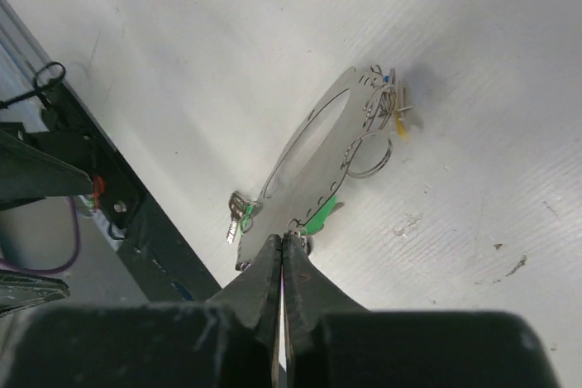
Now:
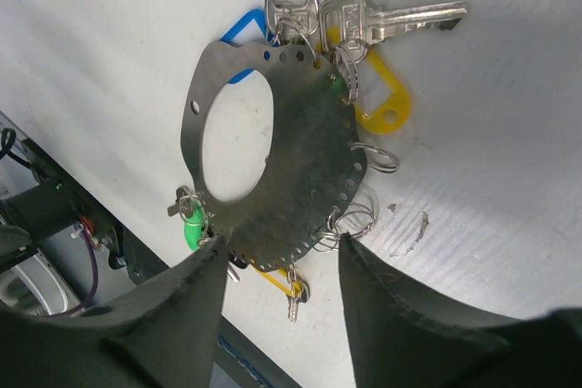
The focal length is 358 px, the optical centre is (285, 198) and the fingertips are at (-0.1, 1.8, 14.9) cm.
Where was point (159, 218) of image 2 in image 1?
[211, 203]
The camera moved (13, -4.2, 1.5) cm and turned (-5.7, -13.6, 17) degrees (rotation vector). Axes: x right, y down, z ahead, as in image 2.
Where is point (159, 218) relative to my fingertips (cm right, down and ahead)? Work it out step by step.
In image 1: (211, 203)
Lens distortion: small
Corrected for the turn = (211, 203) rotated by (5.7, 13.6, -17) degrees = (295, 177)
Parallax in x = 295 - 159 = 136 px
Pixels from centre = 295 - 285 = 10 px
Depth = (focal length * move right - pixels from centre * move ahead) / parallax = (358 * 13 - 10 * 1.5) / 136 = (4654 - 15) / 136 = 4639 / 136 = 34.1 cm
Right of the camera = (x - centre x) * depth / focal length = (159 - 285) * 34.1 / 358 = -12.0 cm
Down from the camera = (y - centre y) * depth / focal length = (218 - 198) * 34.1 / 358 = 1.9 cm
Offset = (right, down, depth) - fingertips = (-12.0, 1.9, 34.1) - (-0.1, 1.8, 14.9) = (-11.9, 0.1, 19.2) cm
Between the fingers? no
